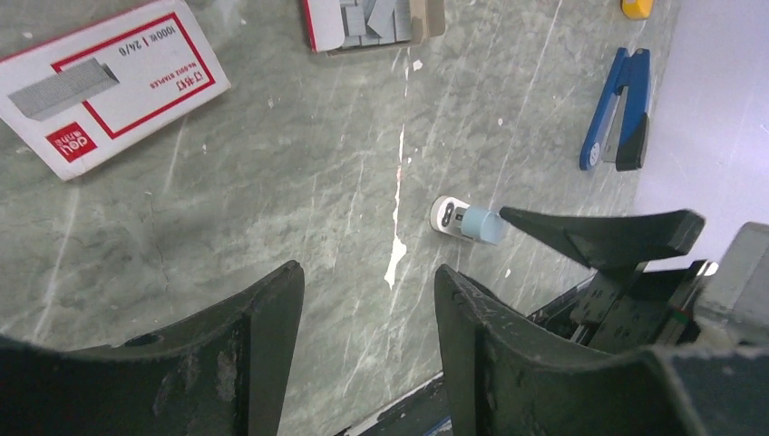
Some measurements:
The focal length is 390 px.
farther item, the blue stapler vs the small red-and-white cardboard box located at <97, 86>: The blue stapler.
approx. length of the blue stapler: 14 centimeters.
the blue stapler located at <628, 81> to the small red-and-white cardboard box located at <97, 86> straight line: 52 centimeters.
